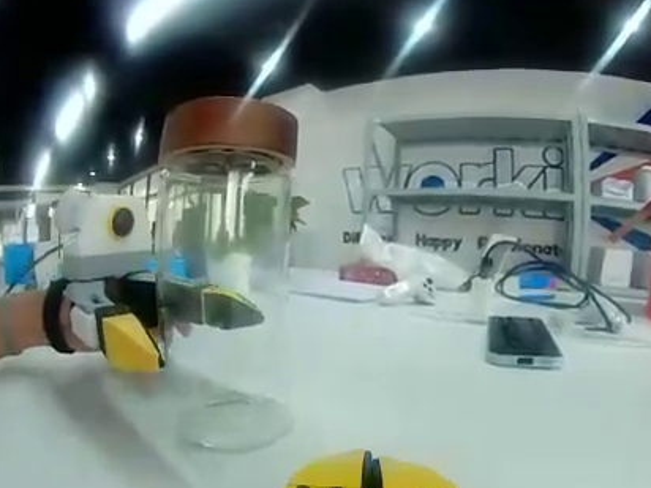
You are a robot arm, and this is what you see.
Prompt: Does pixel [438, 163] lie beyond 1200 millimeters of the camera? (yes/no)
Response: yes

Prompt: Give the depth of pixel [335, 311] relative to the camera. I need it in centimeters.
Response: 54.5

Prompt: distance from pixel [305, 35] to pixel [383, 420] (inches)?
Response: 134.5

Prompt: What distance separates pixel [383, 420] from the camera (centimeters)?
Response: 18.1

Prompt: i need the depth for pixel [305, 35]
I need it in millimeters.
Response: 2830

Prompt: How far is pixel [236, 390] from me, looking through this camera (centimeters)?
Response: 14.7

